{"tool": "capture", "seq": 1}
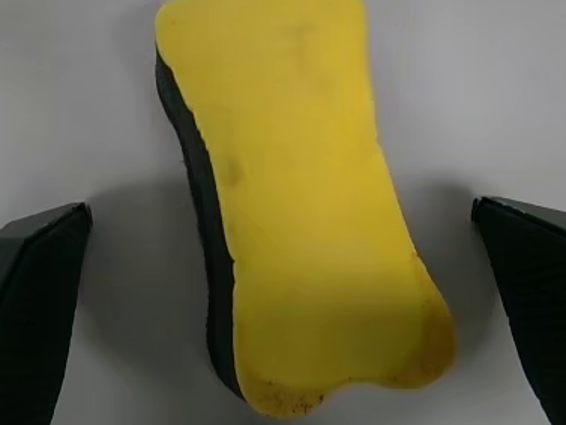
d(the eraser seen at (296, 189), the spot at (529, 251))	3 cm
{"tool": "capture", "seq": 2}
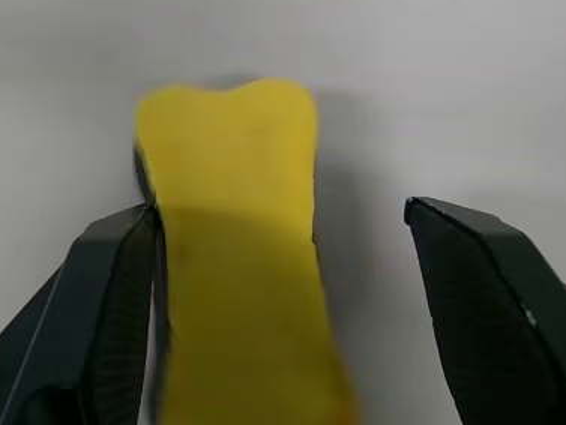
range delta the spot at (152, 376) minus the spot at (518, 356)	4 cm
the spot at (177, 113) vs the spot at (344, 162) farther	the spot at (344, 162)
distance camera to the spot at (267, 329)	9 cm
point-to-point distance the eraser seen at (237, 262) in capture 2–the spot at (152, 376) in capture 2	3 cm
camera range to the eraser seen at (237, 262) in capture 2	10 cm
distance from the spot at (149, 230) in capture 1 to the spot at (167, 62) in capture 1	3 cm
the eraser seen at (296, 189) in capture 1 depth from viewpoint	9 cm
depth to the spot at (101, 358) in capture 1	10 cm
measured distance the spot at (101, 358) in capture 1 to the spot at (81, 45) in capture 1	6 cm
